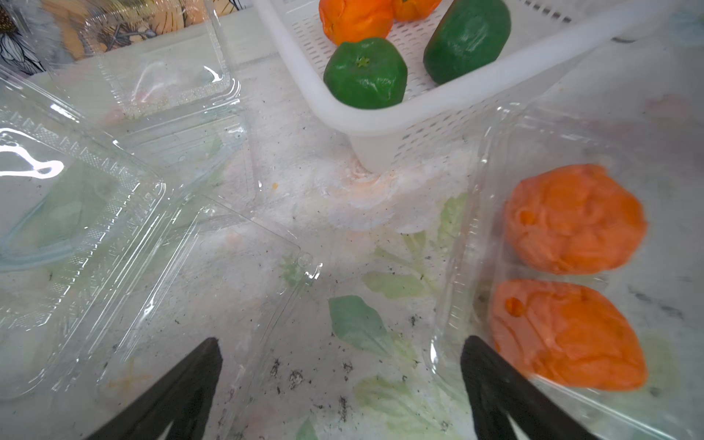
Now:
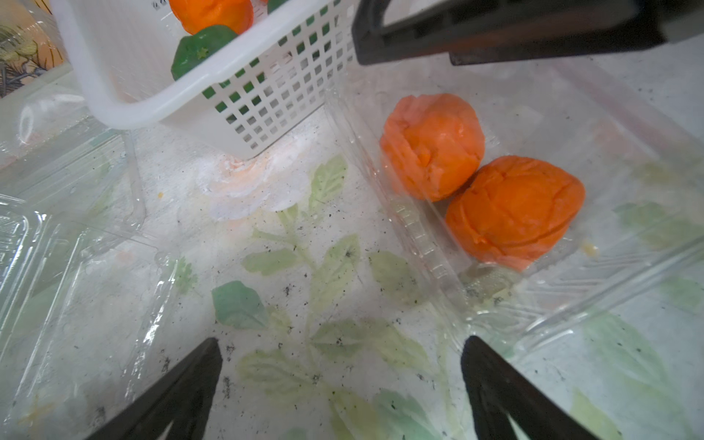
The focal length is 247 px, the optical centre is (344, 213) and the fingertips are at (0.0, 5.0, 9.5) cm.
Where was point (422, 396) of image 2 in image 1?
out of view
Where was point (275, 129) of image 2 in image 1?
[416, 151]
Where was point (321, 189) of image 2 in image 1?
[451, 222]
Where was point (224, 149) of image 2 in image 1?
[362, 159]
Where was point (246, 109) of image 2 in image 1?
[419, 131]
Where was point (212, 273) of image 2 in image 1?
[330, 281]
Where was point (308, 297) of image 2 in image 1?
[436, 333]
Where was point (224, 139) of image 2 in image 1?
[378, 152]
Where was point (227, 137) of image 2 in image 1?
[385, 152]
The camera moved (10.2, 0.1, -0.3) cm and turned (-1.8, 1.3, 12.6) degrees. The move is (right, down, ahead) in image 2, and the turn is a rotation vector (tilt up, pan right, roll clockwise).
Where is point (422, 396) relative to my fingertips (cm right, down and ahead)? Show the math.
Match in image 1: out of view, so can't triangulate
Depth ≈ 14.7 cm
Right of the camera ≈ 4.6 cm
Down from the camera ≈ 10.3 cm
From the fingertips = (right, down, depth) - fingertips = (4.6, 10.3, 14.7) - (0.0, 5.0, 9.5) = (4.6, 5.3, 5.2) cm
Would the fingertips close on that exact spot? no
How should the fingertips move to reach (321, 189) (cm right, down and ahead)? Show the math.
Match in image 1: (451, 222)
Lens distortion: small
Without the rotation = (451, 222) rotated by (1.8, -1.3, -12.6) degrees = (443, 192)
Shift in x = 443 - 321 = 122 px
Pixels from centre = 443 - 344 = 99 px
Depth = (focal length × move right - pixels from centre × move ahead) / shift = (247 × 10.2 - 99 × (-0.3)) / 122 = (2519.4 - (-29.7)) / 122 = 2549.1 / 122 = 20.9 cm
Right of the camera = (x - centre x) × depth / focal length = (321 - 344) × 20.9 / 247 = -1.9 cm
Down from the camera = (y - centre y) × depth / focal length = (189 - 213) × 20.9 / 247 = -2.0 cm
From the fingertips = (right, down, depth) - fingertips = (-1.9, -2.0, 20.9) - (0.0, 5.0, 9.5) = (-1.9, -7.0, 11.4) cm
Would the fingertips close on that exact spot? no
